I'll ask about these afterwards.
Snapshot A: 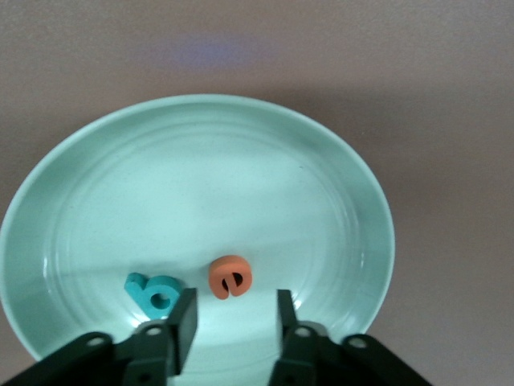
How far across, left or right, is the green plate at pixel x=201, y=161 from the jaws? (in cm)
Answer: left by 1.8 centimetres
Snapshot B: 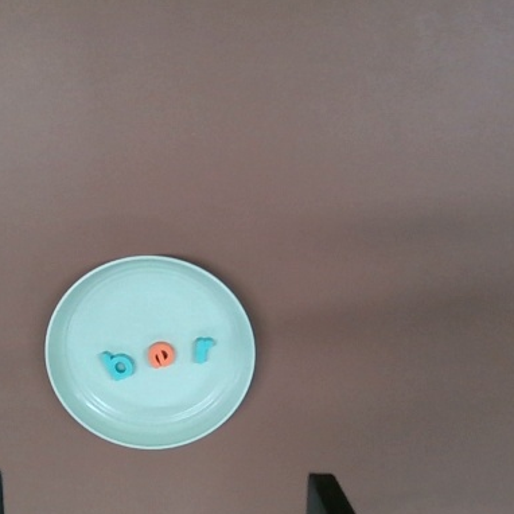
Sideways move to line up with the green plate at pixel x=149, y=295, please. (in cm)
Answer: left by 2.8 centimetres
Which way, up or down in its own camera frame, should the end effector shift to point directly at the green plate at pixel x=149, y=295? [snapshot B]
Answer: up
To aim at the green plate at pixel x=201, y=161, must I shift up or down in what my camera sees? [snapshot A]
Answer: up
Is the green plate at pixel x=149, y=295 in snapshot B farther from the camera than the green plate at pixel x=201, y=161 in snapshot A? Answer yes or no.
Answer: yes
